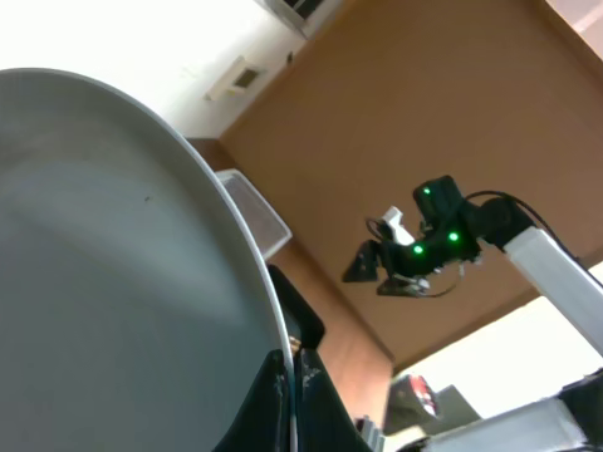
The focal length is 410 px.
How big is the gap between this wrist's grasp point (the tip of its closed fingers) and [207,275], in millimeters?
38

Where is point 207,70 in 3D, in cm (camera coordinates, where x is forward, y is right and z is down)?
(84.6, -19.5, -32.3)

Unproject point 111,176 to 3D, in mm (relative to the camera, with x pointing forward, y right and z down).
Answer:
(123, -58, -15)

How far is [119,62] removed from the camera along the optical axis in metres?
0.637

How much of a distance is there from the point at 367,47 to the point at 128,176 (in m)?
1.020

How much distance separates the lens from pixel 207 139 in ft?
3.737

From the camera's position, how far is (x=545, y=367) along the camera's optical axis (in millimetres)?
2496

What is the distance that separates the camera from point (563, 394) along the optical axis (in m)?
0.486

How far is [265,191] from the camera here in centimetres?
118.2

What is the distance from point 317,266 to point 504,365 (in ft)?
6.880

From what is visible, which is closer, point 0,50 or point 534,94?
point 0,50

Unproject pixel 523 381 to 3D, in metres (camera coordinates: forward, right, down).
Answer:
(2.582, 1.406, 0.984)

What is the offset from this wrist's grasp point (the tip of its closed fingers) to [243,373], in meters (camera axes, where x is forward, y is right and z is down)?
(0.016, -0.014, 0.007)

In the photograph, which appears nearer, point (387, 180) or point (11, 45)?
point (11, 45)

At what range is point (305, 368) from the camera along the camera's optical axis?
3.18 inches

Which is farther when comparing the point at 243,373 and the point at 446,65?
the point at 446,65

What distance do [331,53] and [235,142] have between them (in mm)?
363

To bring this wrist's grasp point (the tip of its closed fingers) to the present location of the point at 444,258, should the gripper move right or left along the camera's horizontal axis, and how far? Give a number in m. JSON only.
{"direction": "right", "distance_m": 0.215}

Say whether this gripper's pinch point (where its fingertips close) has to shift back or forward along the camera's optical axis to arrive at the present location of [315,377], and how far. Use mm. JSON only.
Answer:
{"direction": "back", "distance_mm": 18}

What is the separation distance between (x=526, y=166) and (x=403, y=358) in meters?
0.590

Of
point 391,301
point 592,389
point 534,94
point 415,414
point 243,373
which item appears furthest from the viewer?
point 415,414

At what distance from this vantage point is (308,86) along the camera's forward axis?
1086mm

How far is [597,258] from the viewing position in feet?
3.097

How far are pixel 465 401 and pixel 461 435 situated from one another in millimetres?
2551

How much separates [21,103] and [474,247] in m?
0.579

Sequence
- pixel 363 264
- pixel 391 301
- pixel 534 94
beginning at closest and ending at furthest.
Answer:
pixel 363 264
pixel 534 94
pixel 391 301

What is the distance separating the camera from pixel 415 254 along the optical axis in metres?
0.634
